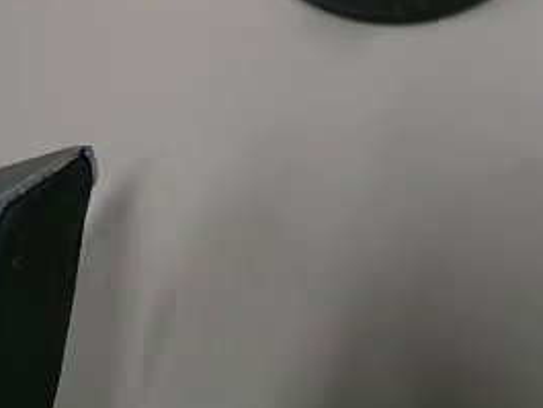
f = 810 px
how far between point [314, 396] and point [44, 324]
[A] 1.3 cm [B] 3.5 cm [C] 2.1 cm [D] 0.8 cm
B
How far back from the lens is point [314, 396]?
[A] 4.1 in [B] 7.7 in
A
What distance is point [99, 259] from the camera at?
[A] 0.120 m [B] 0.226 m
A
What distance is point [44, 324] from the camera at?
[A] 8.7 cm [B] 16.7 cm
A
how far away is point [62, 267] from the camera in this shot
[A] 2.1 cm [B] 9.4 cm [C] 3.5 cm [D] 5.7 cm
B
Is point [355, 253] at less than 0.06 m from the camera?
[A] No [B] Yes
A
